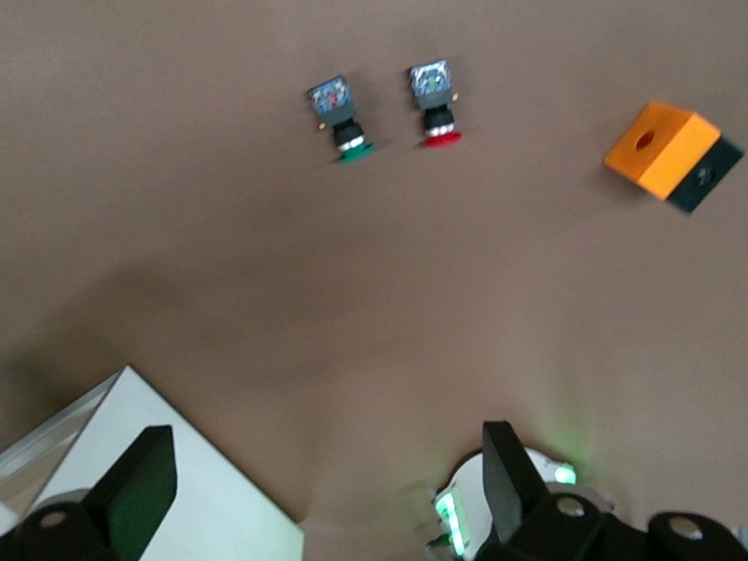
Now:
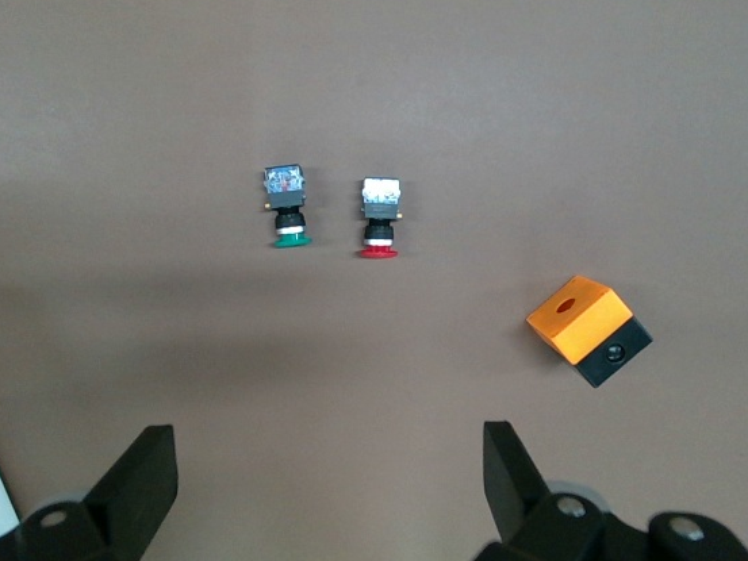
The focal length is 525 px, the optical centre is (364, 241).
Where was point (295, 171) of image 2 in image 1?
[338, 83]
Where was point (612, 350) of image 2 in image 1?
[701, 175]
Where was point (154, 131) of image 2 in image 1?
[188, 84]
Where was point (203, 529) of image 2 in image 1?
[350, 410]
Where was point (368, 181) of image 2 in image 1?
[414, 72]
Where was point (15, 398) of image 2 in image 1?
[161, 350]
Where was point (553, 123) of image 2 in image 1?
out of view
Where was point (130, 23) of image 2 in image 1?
out of view
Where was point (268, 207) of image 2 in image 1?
[323, 127]
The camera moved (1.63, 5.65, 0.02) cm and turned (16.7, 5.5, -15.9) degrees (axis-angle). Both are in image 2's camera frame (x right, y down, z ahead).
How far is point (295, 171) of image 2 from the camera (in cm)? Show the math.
Same point in image 1: (338, 83)
Lens distortion: small
Corrected for the turn = (338, 83) rotated by (-16.7, -5.5, 15.9) degrees = (312, 230)
Disparity in y = 230 − 171 = 59 px
Pixels from centre = 230 − 241 = -11 px
Depth = (focal length × move down − pixels from centre × move ahead) ÷ disparity = (525 × 5.65 − (-11) × 0.02) ÷ 59 = (2966.25 − (-0.22)) ÷ 59 = 2966.47 ÷ 59 = 50.3 cm
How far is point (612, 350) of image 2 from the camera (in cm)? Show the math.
Same point in image 1: (701, 175)
Lens distortion: small
Corrected for the turn = (701, 175) rotated by (-16.7, -5.5, 15.9) degrees = (627, 413)
Disparity in y = 413 − 350 = 63 px
Pixels from centre = 413 − 241 = 172 px
Depth = (focal length × move down − pixels from centre × move ahead) ÷ disparity = (525 × 5.65 − 172 × 0.02) ÷ 63 = (2966.25 − 3.44) ÷ 63 = 2962.81 ÷ 63 = 47.0 cm
